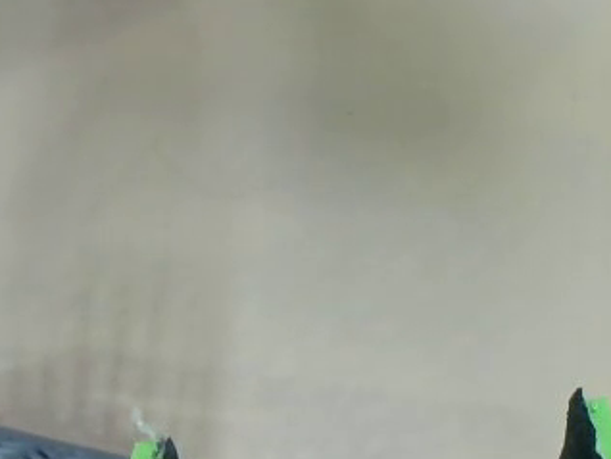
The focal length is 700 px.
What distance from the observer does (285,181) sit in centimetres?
29.9

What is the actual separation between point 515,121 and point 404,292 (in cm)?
8.9

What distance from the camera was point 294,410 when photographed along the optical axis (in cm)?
29.8

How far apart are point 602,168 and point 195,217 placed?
0.180m

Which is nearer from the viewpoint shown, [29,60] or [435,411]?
[435,411]

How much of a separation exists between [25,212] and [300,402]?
0.508 ft

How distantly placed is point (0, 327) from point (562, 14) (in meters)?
0.298

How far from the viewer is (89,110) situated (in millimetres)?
309

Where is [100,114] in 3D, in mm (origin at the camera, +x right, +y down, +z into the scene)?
(-94, -53, 309)

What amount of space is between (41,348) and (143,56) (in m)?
0.142

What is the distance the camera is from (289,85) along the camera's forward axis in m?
0.300

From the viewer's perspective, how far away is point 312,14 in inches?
11.79

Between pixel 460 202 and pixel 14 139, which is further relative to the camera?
pixel 14 139

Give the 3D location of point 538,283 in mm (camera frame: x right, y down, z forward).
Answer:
(100, 23, 288)

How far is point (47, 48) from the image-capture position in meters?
0.312

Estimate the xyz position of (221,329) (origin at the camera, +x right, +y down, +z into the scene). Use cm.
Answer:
(-3.7, 4.3, 30.1)

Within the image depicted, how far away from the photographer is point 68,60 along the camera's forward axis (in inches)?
12.24

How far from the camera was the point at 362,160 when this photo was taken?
0.972 feet

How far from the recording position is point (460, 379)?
29.1 cm

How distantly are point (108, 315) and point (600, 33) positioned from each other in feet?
0.840

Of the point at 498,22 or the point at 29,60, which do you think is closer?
the point at 498,22
